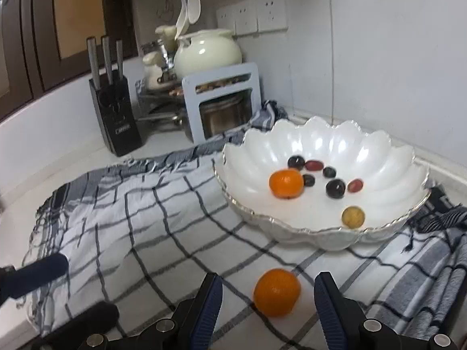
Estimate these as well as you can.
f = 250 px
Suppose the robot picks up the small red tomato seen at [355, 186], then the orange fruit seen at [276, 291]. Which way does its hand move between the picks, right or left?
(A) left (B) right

A

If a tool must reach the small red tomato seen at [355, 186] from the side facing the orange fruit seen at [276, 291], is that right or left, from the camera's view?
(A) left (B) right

A

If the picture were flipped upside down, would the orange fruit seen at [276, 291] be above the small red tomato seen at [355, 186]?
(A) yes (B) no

A

